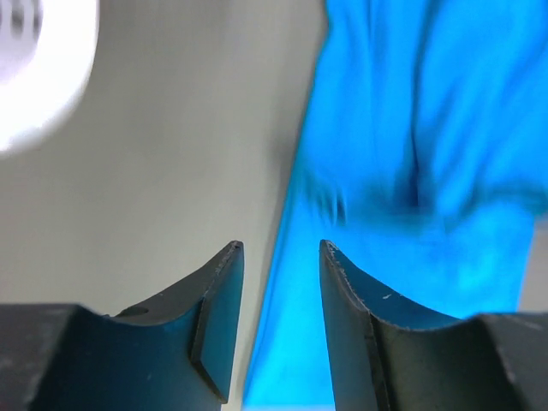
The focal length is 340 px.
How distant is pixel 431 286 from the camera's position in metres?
0.267

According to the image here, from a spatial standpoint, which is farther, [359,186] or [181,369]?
[359,186]

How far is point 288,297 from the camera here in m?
0.245

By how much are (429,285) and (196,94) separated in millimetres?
224

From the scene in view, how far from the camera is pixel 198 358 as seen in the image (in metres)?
0.071

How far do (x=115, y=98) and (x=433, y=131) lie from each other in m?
0.205

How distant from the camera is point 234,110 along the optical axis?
208 millimetres

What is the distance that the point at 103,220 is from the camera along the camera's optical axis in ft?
0.678

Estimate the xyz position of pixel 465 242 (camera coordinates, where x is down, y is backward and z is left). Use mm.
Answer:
(29, -265, -149)

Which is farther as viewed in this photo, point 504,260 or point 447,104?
point 504,260

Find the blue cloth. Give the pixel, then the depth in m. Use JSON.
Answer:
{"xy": [411, 128], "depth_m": 0.227}

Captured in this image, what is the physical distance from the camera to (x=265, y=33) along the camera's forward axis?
7.89 inches

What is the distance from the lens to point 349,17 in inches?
7.91

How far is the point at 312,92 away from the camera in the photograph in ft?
0.701

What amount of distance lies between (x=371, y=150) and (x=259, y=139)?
0.250 feet

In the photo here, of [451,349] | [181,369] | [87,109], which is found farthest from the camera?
[87,109]

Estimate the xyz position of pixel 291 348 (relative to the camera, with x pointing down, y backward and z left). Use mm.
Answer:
(108, -254, -10)

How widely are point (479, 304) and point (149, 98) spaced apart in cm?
30.5
